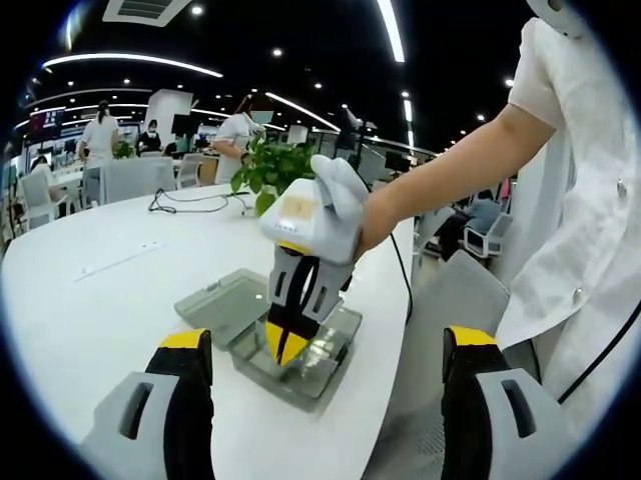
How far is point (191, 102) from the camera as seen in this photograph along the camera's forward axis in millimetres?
3849

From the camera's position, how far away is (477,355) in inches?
2.51

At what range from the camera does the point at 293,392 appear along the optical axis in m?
0.164

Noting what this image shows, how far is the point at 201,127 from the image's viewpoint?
445.5cm

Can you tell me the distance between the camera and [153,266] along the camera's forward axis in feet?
1.105

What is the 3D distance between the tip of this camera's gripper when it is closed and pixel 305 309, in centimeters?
7.9

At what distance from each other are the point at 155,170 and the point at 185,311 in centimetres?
106.1

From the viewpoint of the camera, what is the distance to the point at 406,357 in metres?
0.290

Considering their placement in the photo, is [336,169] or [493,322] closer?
[336,169]

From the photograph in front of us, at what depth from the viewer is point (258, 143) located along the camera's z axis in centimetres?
69.2

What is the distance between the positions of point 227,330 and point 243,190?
102.7cm

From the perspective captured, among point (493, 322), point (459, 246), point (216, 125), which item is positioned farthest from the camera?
point (216, 125)

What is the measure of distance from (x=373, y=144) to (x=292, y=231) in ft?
18.221

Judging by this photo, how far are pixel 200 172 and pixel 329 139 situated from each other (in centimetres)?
324.0

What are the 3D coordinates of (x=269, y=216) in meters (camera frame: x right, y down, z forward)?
(-0.040, -0.016, 0.148)

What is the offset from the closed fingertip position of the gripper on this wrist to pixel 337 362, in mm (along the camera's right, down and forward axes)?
(10, 81, 94)

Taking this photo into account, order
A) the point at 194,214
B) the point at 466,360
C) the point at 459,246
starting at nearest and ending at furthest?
the point at 466,360 → the point at 194,214 → the point at 459,246

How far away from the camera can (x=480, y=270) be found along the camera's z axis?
290mm

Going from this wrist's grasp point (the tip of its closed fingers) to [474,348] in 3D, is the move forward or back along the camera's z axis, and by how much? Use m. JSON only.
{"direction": "back", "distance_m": 0.046}

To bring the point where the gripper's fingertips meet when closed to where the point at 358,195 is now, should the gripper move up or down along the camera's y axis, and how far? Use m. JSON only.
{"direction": "up", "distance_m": 0.089}

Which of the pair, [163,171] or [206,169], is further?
[206,169]

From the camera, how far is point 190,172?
92.87 inches

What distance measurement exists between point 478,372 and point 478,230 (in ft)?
8.770

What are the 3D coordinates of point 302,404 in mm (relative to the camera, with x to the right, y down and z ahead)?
(-26, 189, 185)

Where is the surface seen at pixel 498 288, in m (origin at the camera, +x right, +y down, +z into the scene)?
(0.257, 0.074, 0.230)

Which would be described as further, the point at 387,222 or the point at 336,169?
the point at 387,222

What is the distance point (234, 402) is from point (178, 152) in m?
3.879
